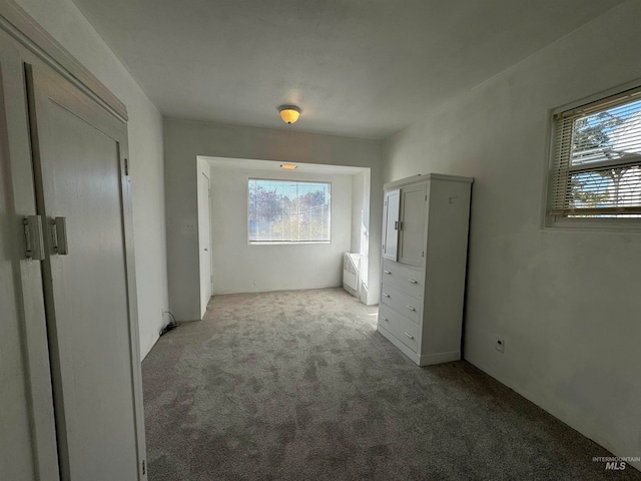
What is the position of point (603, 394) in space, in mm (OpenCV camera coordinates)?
(1744, 948, 1648)

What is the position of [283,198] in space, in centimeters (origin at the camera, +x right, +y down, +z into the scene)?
(-69, -78, 503)

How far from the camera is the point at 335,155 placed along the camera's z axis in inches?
155

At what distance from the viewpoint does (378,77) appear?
2.36 meters

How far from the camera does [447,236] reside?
256cm

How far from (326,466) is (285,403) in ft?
1.92

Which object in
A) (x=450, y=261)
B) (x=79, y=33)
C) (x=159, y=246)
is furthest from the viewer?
(x=159, y=246)

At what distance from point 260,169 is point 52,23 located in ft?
11.0

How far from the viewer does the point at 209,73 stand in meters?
2.33

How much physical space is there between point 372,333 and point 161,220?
2886mm

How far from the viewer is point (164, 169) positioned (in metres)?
3.34

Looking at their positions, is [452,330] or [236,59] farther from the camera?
[452,330]

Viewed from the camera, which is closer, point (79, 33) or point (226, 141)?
point (79, 33)

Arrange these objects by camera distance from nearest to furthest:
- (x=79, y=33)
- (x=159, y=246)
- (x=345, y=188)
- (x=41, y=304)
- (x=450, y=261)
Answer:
(x=41, y=304) < (x=79, y=33) < (x=450, y=261) < (x=159, y=246) < (x=345, y=188)

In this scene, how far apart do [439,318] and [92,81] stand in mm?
2842

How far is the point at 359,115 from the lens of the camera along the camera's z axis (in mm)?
3207

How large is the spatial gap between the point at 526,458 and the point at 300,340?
2060 mm

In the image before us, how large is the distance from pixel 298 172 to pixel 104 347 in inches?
173

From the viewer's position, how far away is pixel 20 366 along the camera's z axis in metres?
0.54

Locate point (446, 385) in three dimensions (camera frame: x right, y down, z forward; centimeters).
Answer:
(106, 122, 226)

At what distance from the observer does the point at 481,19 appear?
66.1 inches

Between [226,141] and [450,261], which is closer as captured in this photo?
[450,261]

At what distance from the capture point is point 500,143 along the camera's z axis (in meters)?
2.30
